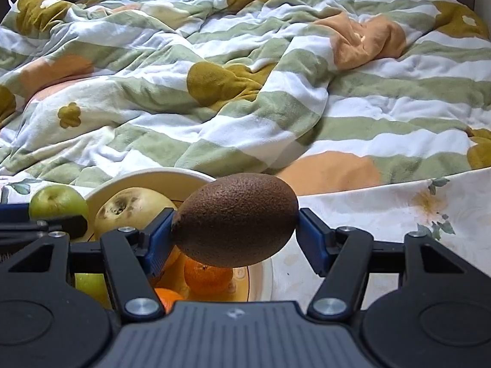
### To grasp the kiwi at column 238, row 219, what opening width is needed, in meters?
roughly 0.048 m

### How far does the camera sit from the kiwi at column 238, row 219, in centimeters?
roughly 11.3 cm

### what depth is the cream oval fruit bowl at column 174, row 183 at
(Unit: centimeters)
roughly 26.4 cm

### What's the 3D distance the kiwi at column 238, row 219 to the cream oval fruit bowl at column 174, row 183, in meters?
roughly 0.160 m

